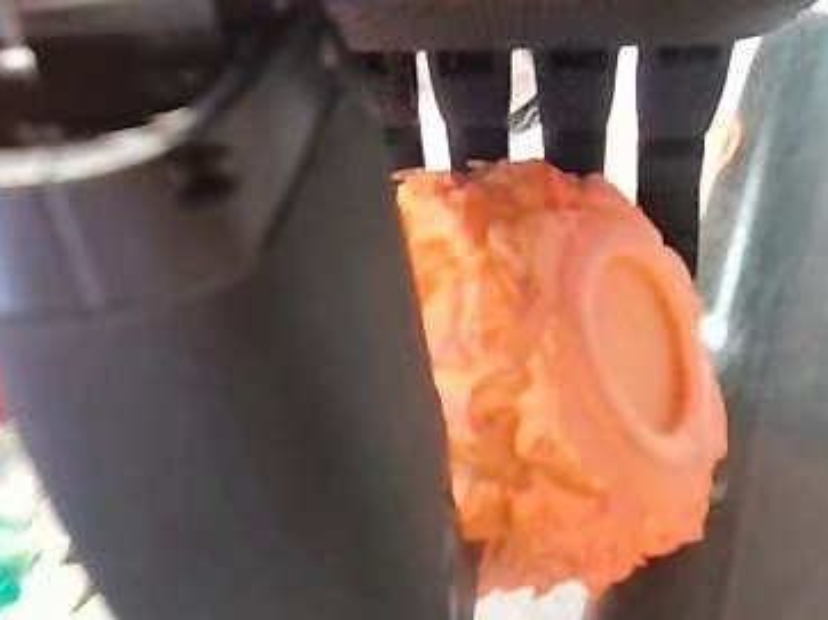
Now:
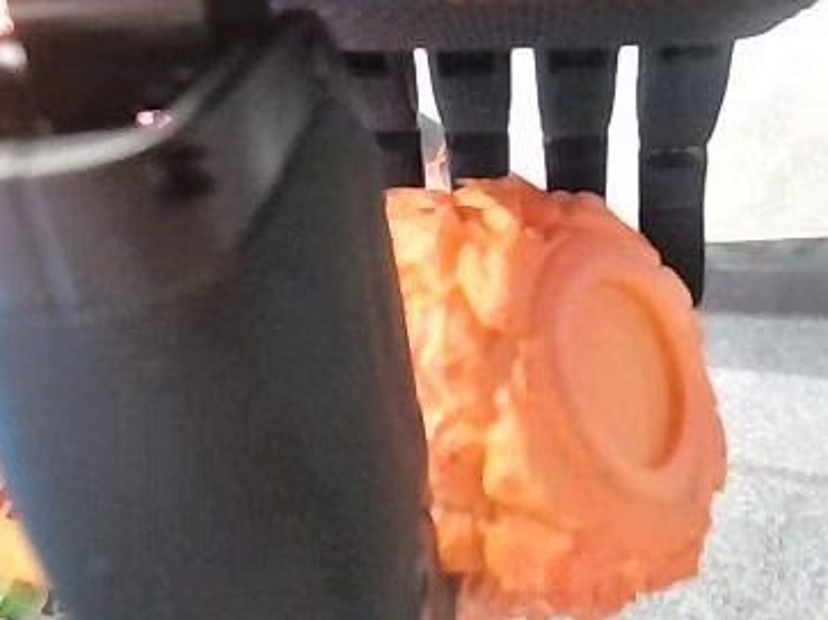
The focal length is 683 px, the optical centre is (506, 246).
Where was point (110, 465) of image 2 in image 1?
on the gripper
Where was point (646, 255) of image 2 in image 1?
moved
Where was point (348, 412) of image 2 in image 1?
on the gripper
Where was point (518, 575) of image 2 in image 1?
moved
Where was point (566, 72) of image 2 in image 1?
on the gripper
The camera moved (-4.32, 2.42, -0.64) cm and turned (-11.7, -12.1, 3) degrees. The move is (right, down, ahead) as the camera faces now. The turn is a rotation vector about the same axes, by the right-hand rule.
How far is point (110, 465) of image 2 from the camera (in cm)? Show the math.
In image 1: it moves with the camera, so can't triangulate
Estimated depth ≈ 4.6 cm
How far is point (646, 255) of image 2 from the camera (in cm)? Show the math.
In image 1: it moved, so can't triangulate
Estimated depth ≈ 11.2 cm
